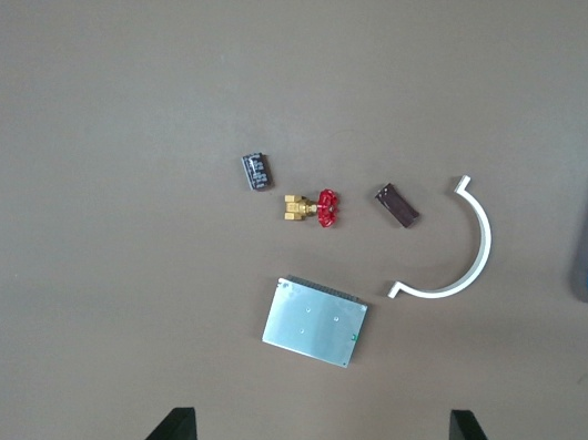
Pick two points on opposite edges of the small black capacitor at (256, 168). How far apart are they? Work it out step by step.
Actual span: about 5.1 cm
Edges: (252, 154), (263, 190)
Span in pixels = sqrt((263 - 252)^2 + (190 - 154)^2) = 38 px
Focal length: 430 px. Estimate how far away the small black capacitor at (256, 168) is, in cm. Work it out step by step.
Depth = focal length * actual span / span in pixels = 430 * 5.1 / 38 = 57.7 cm
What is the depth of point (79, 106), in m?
0.611
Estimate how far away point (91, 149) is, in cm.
62.0
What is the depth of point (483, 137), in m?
0.589
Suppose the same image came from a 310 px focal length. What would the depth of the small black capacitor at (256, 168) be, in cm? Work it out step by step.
Depth = focal length * actual span / span in pixels = 310 * 5.1 / 38 = 41.6 cm
